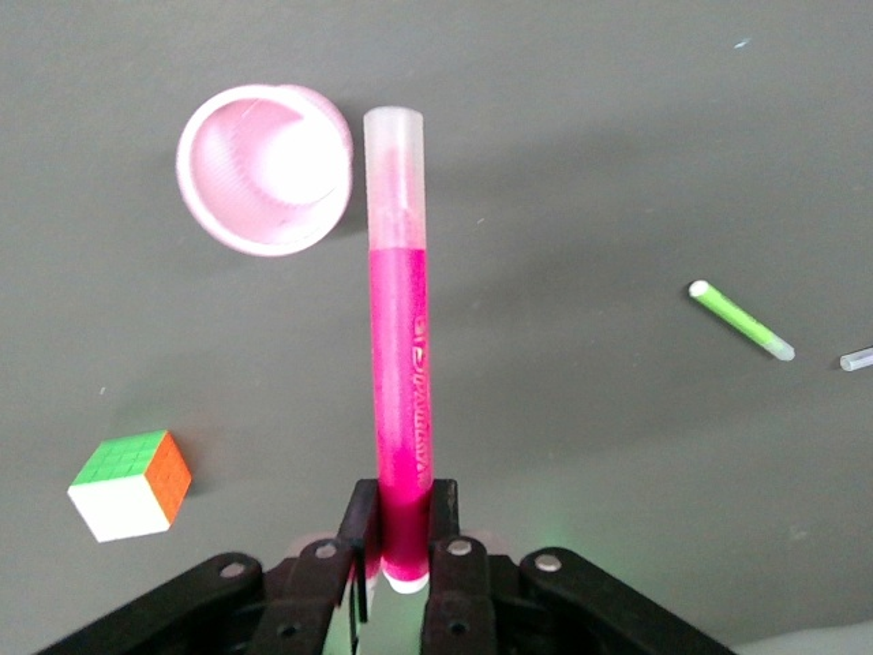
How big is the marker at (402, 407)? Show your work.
Physical size ≈ 13.1 cm
Edges: (393, 107), (408, 593)
Size in the image = √((408 - 393)² + (593 - 107)²) = 486 px
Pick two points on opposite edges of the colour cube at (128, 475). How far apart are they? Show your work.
Physical size ≈ 8.4 cm
Edges: (121, 439), (140, 535)
Size in the image = √((140 - 121)² + (535 - 439)²) = 98 px
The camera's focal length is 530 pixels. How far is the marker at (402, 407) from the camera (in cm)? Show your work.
Distance from the camera = focal length × physical size / size in the image = 530 × 13.1 / 486 = 14.3 cm
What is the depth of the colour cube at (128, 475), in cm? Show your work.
Distance from the camera = focal length × physical size / size in the image = 530 × 8.4 / 98 = 45.4 cm
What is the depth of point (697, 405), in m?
0.52
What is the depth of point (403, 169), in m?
0.14
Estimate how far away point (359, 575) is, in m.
0.13
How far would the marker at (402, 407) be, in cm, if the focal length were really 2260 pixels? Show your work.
Distance from the camera = focal length × physical size / size in the image = 2260 × 13.1 / 486 = 60.9 cm
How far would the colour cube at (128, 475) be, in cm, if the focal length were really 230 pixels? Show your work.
Distance from the camera = focal length × physical size / size in the image = 230 × 8.4 / 98 = 19.7 cm
